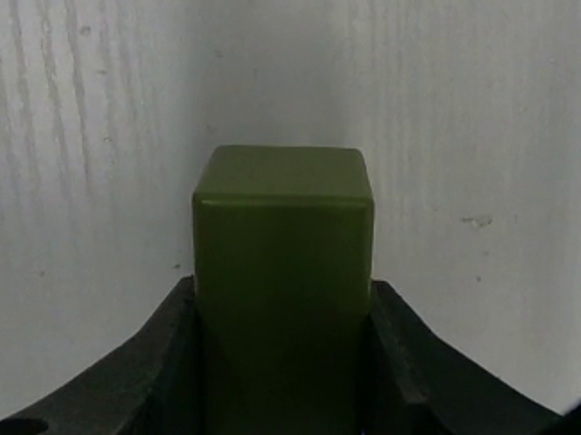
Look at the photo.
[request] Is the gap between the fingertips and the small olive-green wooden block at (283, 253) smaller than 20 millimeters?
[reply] No
